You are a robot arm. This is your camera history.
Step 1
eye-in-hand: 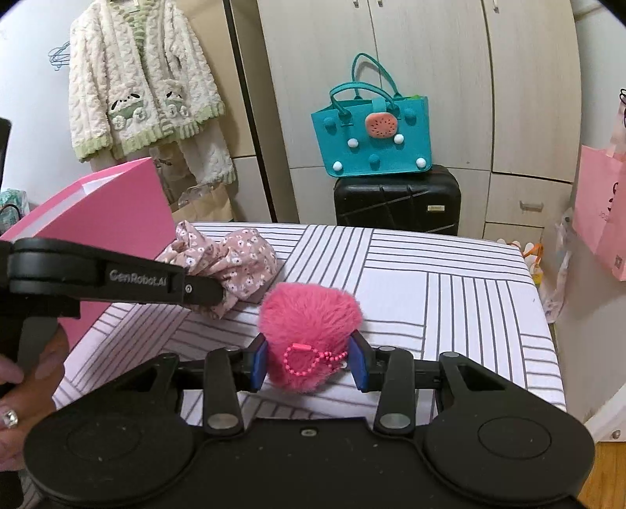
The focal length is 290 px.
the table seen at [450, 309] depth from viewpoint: 18.8 centimetres.
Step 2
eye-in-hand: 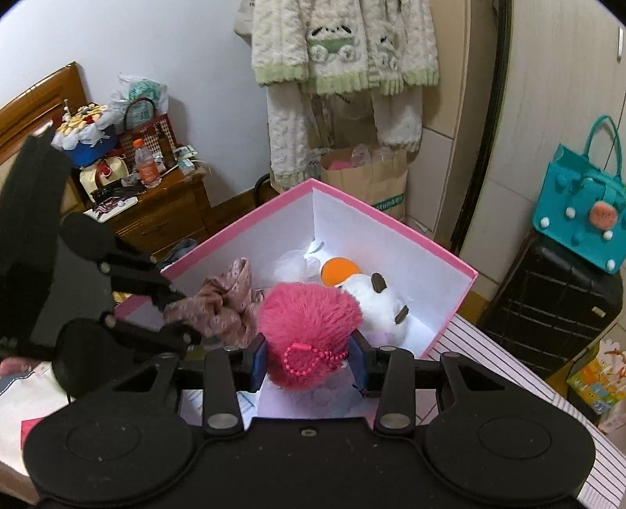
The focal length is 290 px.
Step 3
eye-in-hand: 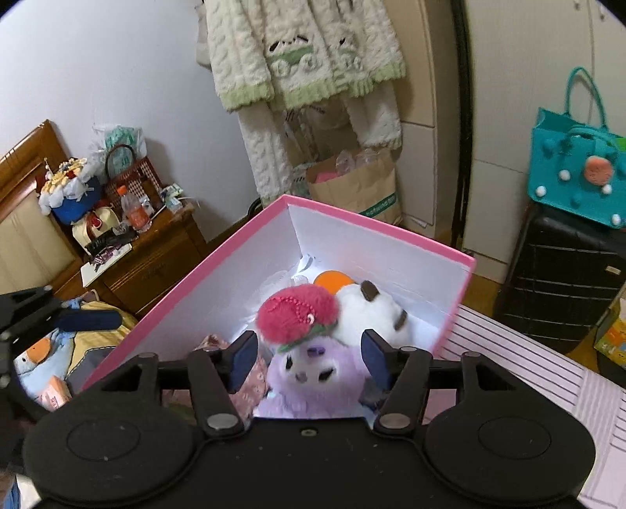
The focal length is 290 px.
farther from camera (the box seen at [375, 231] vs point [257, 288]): Point [257, 288].
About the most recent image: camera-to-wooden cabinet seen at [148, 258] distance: 85.3 centimetres.
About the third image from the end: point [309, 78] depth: 75.8 centimetres.
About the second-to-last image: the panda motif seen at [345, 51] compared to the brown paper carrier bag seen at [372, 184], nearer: The panda motif.
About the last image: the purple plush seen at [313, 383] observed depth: 18.9 centimetres.
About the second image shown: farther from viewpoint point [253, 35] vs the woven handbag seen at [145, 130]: The woven handbag seen at [145, 130].
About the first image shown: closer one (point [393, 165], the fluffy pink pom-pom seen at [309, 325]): The fluffy pink pom-pom seen at [309, 325].
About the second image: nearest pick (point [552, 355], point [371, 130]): Point [552, 355].
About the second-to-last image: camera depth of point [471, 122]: 82.8 centimetres.
